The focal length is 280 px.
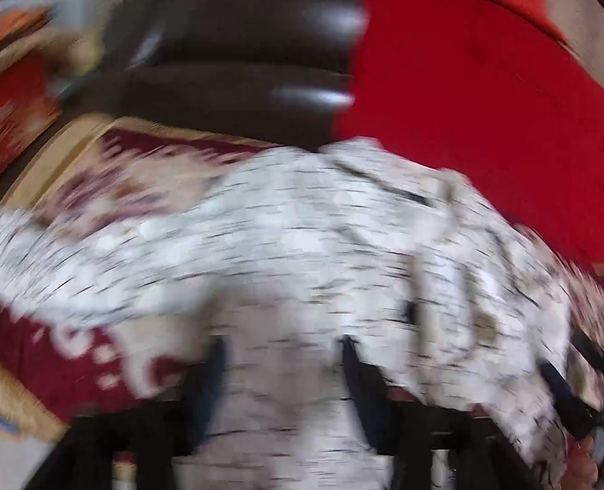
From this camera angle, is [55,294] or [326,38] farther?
[326,38]

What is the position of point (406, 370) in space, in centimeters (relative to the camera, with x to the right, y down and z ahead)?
(8.1, 9.3, 18.6)

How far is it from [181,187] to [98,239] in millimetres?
131

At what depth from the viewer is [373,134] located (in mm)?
420

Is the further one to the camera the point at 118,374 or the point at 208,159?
the point at 208,159

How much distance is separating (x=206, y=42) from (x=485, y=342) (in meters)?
0.659

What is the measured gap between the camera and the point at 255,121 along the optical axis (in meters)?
0.434

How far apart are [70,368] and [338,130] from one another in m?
0.469

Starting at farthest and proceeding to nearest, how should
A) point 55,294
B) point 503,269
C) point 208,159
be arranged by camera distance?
1. point 208,159
2. point 503,269
3. point 55,294

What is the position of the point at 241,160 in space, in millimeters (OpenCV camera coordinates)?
(-85, -122, 380)

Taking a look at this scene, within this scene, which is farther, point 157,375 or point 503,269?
point 503,269

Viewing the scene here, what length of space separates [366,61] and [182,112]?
338mm

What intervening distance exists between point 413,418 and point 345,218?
21.6cm

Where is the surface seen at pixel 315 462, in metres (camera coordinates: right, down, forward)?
(0.012, 0.143, 0.144)

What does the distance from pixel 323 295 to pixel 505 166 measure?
462mm

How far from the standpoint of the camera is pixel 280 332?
0.620ft

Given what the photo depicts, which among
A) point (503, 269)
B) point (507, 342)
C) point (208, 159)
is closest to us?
point (507, 342)

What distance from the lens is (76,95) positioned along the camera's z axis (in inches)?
15.13

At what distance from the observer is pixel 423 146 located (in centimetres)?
41.9

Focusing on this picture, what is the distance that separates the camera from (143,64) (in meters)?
0.457

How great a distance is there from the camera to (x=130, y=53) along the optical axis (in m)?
0.456

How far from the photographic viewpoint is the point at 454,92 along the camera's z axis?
0.390 metres

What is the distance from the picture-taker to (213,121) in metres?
0.441
